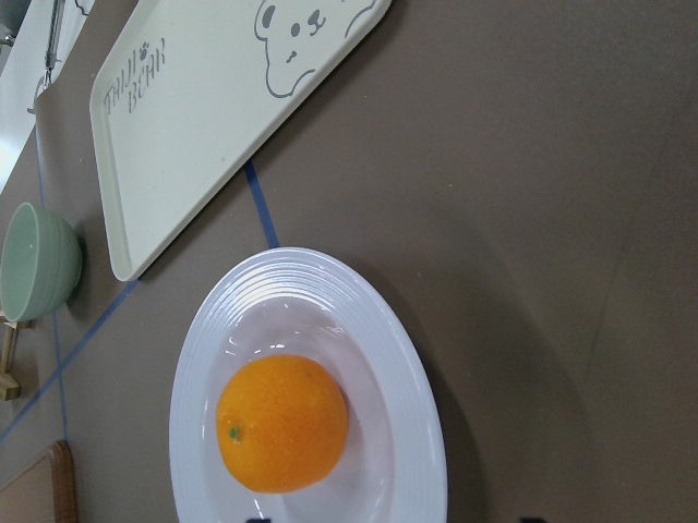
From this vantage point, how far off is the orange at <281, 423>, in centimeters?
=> Approximately 24.6 centimeters.
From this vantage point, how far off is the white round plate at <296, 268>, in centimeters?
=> Approximately 28.3 centimeters.
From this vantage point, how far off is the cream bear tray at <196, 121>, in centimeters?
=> Approximately 42.7 centimeters.
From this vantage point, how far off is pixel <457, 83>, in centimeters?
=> Approximately 26.2 centimeters.
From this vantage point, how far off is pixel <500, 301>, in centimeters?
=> Approximately 23.5 centimeters.
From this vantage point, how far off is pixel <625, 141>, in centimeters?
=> Approximately 20.6 centimeters.
